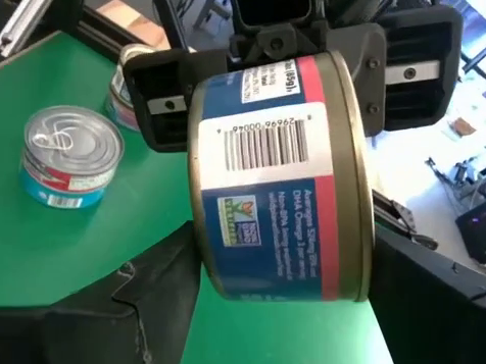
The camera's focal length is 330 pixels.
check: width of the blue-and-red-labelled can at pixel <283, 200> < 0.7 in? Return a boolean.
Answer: false
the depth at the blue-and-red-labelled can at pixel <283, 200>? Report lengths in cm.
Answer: Estimated at 8.3 cm.
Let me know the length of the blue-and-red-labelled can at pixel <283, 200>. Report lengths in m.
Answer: About 0.070 m.
